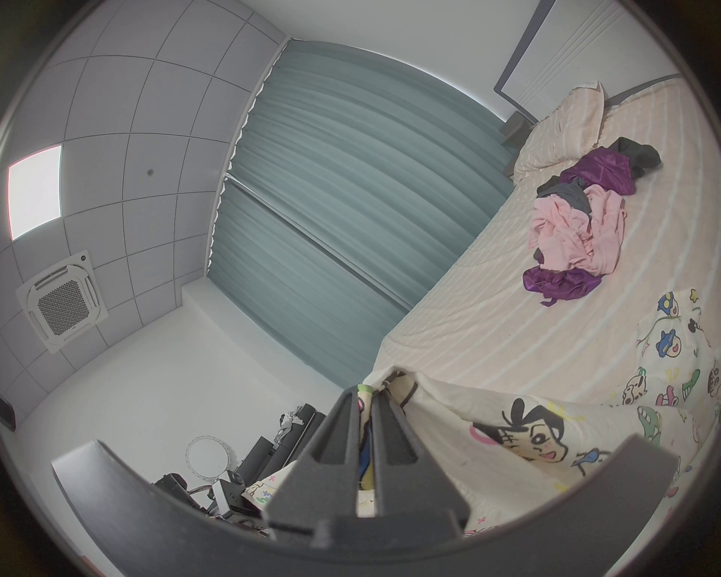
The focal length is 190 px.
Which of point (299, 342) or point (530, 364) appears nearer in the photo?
point (530, 364)

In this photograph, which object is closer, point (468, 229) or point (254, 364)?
point (468, 229)

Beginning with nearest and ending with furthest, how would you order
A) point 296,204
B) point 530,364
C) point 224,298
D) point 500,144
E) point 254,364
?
1. point 530,364
2. point 500,144
3. point 296,204
4. point 254,364
5. point 224,298

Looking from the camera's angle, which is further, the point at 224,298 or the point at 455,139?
the point at 224,298

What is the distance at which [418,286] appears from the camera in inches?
65.93

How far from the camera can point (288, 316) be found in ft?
7.51

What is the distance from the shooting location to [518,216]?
27.94 inches

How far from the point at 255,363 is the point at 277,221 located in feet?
5.67

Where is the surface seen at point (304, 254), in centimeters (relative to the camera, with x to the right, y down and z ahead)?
(-55.5, -33.8, 190.2)

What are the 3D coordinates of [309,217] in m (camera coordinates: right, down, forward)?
(-0.467, -0.666, 1.729)

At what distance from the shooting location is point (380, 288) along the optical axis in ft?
5.75

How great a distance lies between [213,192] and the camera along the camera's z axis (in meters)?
1.87

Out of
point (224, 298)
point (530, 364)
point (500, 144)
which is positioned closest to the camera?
point (530, 364)

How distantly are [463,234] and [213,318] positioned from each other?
3.04 meters

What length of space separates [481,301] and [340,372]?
2.14 metres

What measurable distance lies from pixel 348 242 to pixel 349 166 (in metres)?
0.66

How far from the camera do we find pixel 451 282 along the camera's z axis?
105.8cm

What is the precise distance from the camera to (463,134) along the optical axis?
3.754 feet

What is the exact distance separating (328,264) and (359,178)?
83.2cm

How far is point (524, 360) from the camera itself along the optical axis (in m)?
0.34

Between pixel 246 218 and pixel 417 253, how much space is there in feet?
6.22

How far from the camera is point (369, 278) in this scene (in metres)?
1.75

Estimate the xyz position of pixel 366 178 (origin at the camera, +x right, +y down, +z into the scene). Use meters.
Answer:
(0.053, -0.904, 1.466)
